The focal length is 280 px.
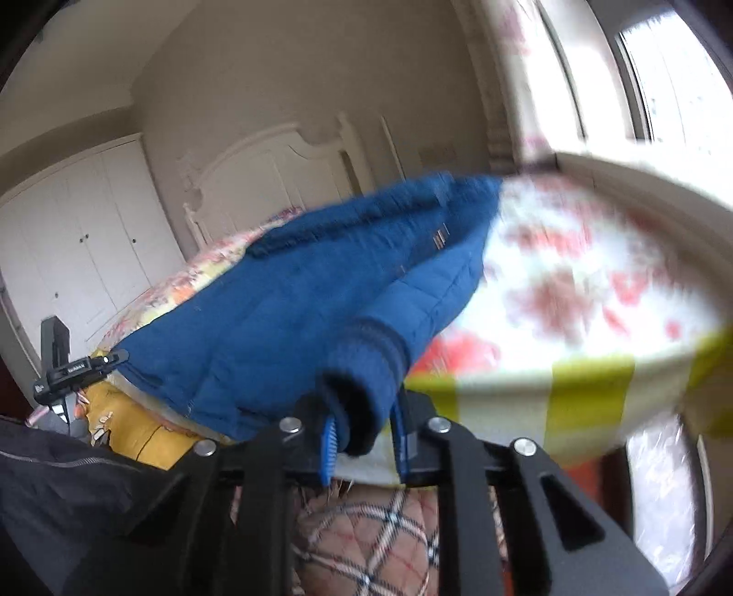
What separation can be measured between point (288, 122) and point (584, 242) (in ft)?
5.199

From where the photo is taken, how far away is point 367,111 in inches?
46.33

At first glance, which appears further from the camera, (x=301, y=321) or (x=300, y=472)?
(x=301, y=321)

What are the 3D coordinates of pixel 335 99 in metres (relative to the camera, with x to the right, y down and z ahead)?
(-0.157, -1.039, 1.178)

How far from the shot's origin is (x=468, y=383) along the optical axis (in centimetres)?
14.5

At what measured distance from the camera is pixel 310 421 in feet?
0.282

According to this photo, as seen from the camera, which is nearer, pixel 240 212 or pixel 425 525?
pixel 425 525

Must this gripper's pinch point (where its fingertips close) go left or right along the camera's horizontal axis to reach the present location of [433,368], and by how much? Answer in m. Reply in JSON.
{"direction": "right", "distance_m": 0.039}

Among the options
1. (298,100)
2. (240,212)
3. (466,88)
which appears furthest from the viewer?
(240,212)

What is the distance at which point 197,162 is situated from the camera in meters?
1.645

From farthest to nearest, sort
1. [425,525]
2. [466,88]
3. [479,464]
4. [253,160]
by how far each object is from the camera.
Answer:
[253,160] > [466,88] > [425,525] > [479,464]

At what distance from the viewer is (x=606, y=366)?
4.49 inches

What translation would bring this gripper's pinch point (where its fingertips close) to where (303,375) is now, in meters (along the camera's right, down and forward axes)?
(-0.043, 0.012, 0.051)

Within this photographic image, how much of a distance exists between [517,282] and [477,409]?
117 mm

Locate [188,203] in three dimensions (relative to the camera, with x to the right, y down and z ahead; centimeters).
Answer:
(-143.9, -79.7, 187.6)

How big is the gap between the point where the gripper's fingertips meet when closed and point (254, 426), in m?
0.109

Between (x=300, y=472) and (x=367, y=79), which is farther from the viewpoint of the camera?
(x=367, y=79)

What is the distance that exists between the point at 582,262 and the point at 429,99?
125.5 centimetres

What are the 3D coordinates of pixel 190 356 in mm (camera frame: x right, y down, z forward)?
(-192, 60, 263)

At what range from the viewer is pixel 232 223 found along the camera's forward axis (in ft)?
5.873

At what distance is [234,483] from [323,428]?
1.34 inches

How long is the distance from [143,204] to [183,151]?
0.674 metres

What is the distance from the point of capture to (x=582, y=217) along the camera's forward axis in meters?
0.274

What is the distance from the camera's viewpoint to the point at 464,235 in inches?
10.89

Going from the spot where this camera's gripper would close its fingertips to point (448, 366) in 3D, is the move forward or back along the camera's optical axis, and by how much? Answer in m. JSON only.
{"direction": "forward", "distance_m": 0.031}

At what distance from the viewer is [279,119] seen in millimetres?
1321

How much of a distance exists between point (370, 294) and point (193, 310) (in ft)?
1.021
